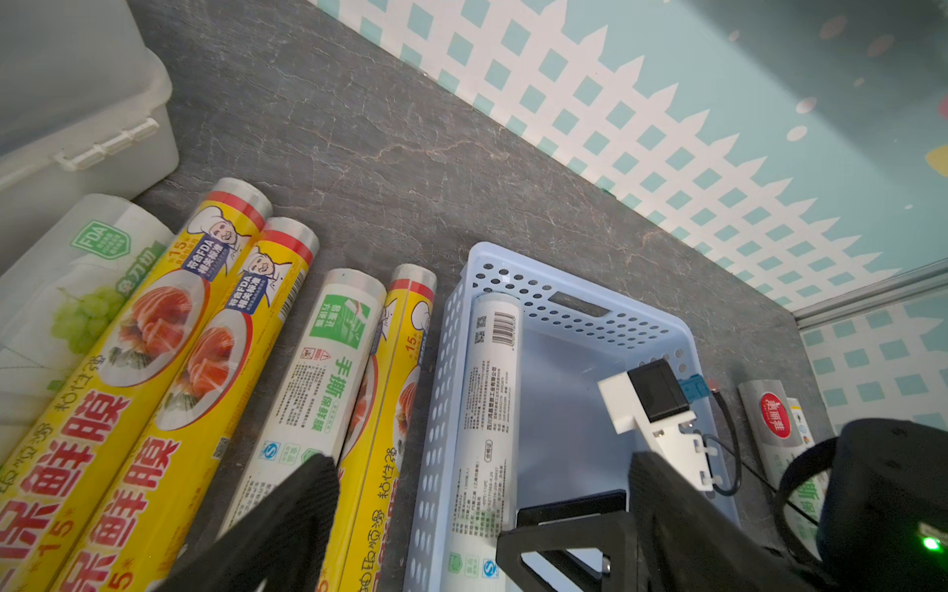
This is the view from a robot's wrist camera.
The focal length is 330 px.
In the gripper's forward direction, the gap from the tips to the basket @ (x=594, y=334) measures 0.233 m.
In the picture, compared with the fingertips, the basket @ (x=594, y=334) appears higher.
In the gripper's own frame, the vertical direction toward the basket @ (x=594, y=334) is down.
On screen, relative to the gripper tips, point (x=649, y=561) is lower.
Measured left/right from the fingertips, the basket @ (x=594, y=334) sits 0.125 m to the right.
